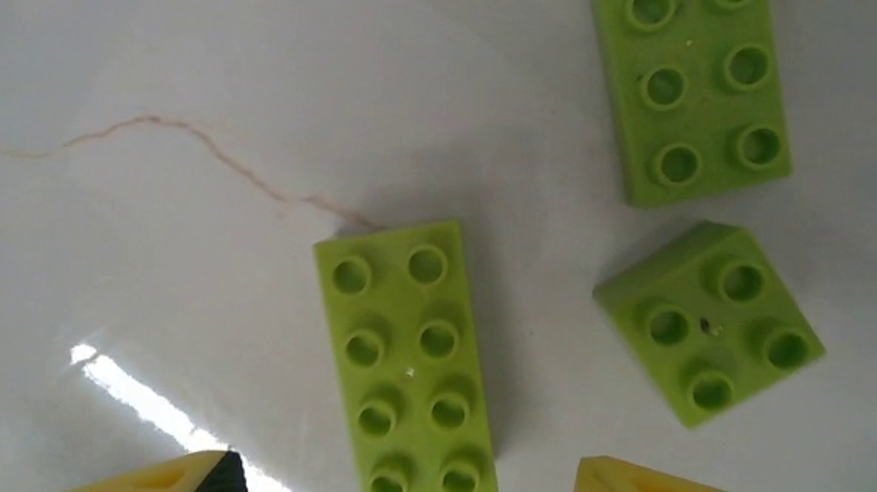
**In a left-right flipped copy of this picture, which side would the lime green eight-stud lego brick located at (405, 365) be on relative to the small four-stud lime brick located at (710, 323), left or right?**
right

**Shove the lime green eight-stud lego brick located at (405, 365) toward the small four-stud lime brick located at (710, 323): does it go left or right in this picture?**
right

